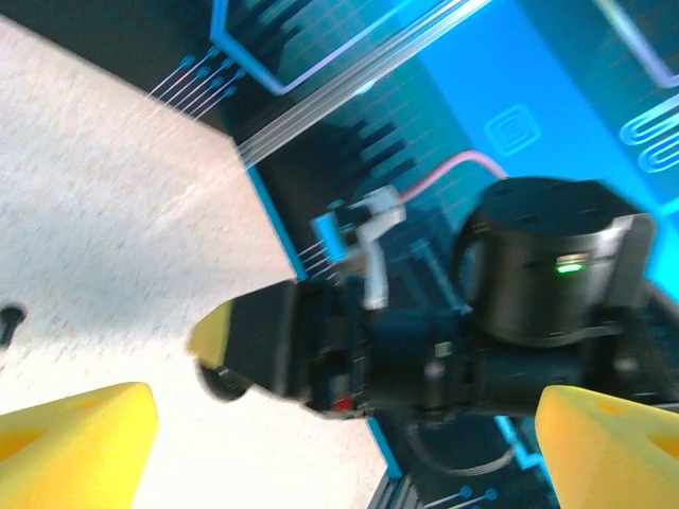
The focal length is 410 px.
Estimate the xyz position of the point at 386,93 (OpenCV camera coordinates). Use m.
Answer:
(0.094, -0.320, 0.823)

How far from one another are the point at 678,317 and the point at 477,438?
0.604 meters

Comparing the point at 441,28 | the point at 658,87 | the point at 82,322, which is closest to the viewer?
the point at 82,322

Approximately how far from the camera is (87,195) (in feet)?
1.399

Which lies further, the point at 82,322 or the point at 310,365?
the point at 82,322

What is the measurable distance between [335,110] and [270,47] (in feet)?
0.703

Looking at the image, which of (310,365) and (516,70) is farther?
(516,70)

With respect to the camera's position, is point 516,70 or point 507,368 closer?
point 507,368

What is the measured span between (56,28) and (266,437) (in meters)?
0.545

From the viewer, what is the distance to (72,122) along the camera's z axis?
463 millimetres

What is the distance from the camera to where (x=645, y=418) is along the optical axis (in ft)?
0.241

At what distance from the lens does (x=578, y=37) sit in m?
0.707

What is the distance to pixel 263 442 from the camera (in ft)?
1.540

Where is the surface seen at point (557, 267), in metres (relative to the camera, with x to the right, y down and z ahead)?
(0.085, 0.005, 0.160)

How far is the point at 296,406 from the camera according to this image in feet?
1.854

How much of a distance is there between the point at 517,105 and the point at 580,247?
67.9 cm

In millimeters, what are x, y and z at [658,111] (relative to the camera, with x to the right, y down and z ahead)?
(517, -230, 662)

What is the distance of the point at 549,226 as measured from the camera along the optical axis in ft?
0.527

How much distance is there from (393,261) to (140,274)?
48.5cm

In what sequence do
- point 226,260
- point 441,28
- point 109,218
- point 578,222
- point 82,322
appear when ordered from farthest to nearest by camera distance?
point 441,28 → point 226,260 → point 109,218 → point 82,322 → point 578,222

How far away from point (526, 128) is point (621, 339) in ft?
2.096

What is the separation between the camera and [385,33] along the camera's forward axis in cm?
77.5

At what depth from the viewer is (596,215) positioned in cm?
16.4
